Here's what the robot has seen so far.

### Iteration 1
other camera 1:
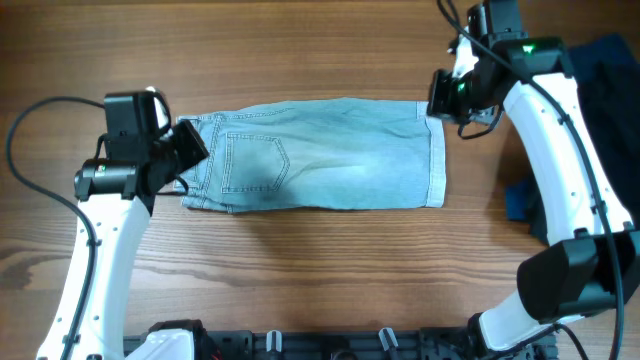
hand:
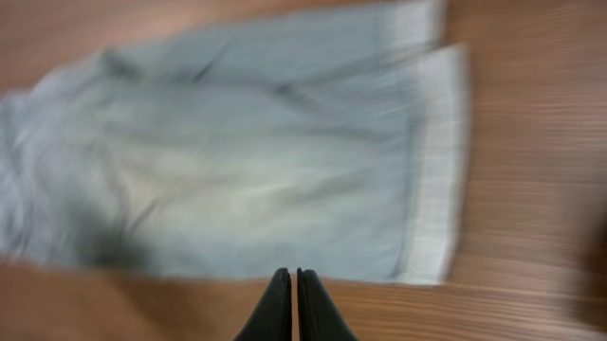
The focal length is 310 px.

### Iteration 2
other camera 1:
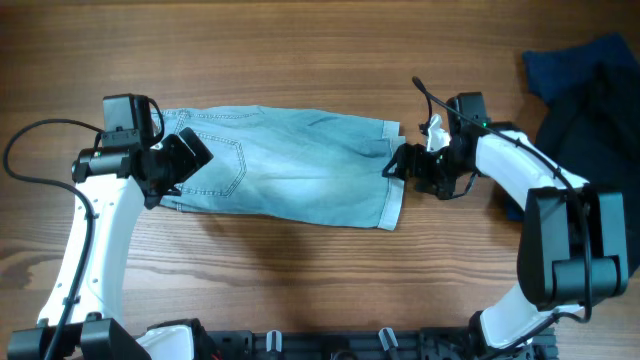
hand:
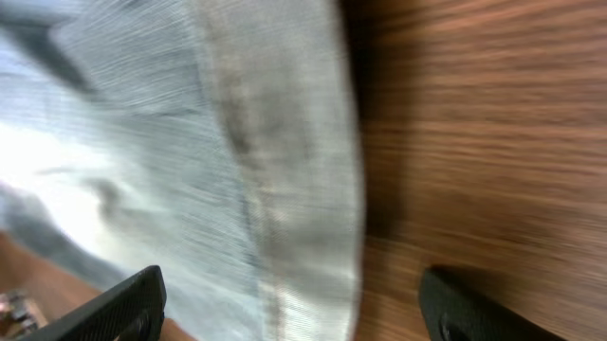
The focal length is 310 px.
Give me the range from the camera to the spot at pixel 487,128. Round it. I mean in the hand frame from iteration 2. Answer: About 0.07 m.
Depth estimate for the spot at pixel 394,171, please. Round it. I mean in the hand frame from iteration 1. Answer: About 0.26 m.

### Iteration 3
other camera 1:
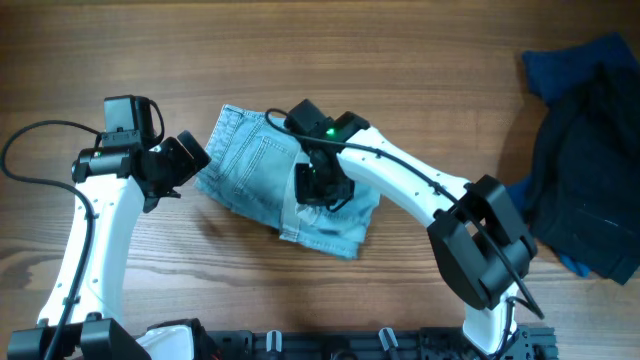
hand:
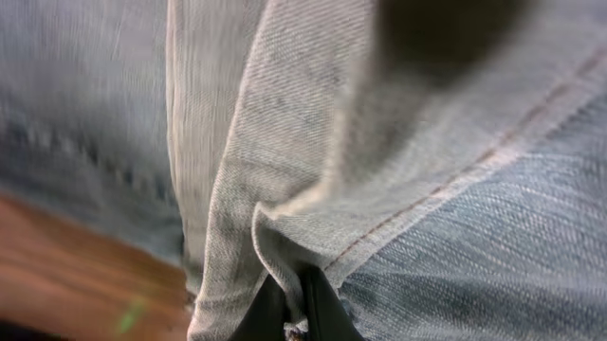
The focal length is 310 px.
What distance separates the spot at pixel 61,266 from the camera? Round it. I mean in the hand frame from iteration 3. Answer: About 0.23 m.
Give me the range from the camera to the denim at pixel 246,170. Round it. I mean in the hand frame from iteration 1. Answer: About 0.30 m.
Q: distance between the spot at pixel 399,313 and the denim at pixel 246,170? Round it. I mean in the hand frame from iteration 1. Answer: About 0.20 m.
